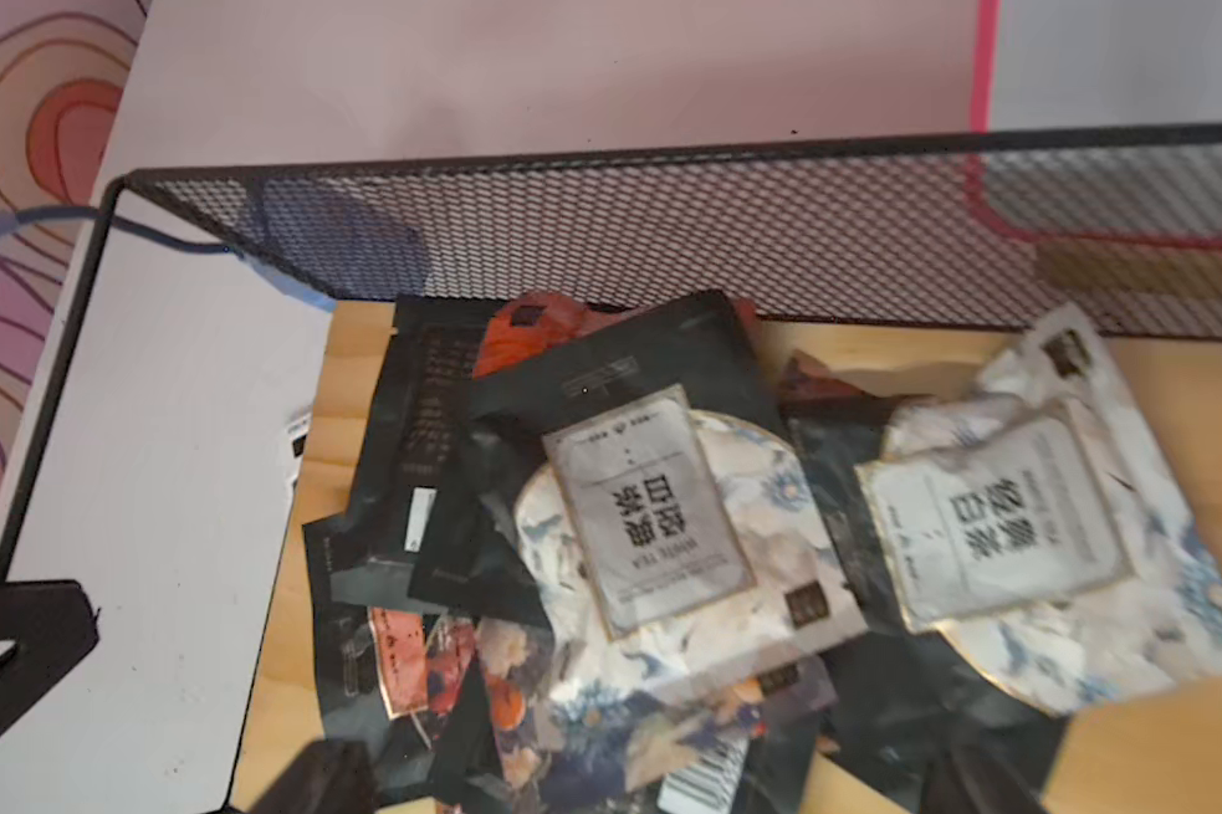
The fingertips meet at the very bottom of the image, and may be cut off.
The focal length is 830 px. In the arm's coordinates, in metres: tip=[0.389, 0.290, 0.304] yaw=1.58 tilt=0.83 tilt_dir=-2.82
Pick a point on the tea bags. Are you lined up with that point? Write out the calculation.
Tea bags: at (671, 553)
Where the gripper would land if lowered vertically: (828, 699)
Offset right in the picture ≈ -0.033 m
Offset up in the picture ≈ 0.030 m
Picture right, in the arm's axes = (cos(yaw), sin(yaw)) = (cos(1.58), sin(1.58)) = (-0.009, 1.000)
Picture up, in the arm's axes = (-sin(yaw), cos(yaw)) = (-1.000, -0.009)
Move = offset right · picture right + offset up · picture up = -0.033 · (-0.009, 1.000) + 0.030 · (-1.000, -0.009) = (-0.030, -0.033) m
Goal = tip + move = (0.389, 0.290) + (-0.030, -0.033) = (0.359, 0.257) m
Length of the move = √((-0.030)² + (-0.033)²) = 0.045 m
Lined up (within 0.02 m)? 0.045 ≥ 0.02, so no
